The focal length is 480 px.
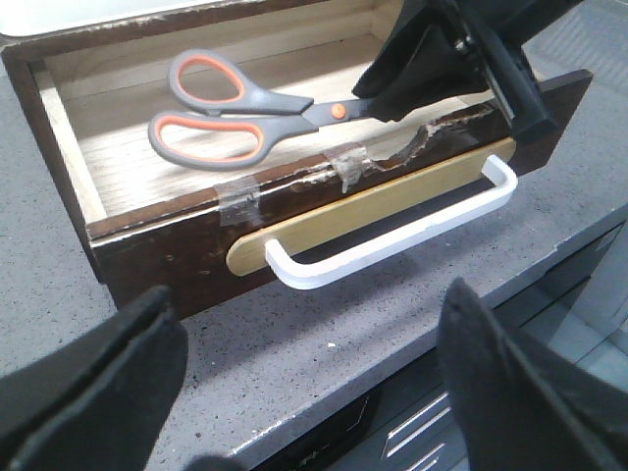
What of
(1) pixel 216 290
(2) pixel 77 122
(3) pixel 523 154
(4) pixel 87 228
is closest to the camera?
(4) pixel 87 228

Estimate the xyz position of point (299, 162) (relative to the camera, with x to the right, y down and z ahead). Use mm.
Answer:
(-7, -25, 236)

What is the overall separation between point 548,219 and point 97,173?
0.401m

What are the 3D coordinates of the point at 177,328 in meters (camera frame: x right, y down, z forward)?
(-0.031, 0.026, 0.110)

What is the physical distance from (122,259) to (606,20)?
0.897m

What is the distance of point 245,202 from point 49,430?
156 millimetres

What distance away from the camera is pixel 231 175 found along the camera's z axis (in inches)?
12.52

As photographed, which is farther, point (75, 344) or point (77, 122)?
point (77, 122)

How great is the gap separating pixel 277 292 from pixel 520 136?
237 mm

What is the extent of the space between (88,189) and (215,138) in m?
0.129

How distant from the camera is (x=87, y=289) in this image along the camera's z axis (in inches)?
15.92

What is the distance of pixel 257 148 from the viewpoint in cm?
30.0

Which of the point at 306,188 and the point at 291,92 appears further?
the point at 291,92

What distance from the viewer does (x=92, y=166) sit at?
32.8cm

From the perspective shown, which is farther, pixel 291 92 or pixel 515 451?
pixel 291 92

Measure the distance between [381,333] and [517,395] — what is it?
30.1 cm

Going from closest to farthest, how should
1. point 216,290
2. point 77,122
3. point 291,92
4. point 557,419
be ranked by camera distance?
point 557,419, point 216,290, point 77,122, point 291,92

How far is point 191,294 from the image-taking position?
0.810 ft

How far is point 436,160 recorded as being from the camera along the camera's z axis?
0.912ft

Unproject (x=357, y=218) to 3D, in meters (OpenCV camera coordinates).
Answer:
(0.024, 0.003, 0.265)

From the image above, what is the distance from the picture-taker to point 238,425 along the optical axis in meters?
0.328

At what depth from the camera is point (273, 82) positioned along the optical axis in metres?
0.414

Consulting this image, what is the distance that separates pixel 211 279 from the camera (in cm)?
24.6
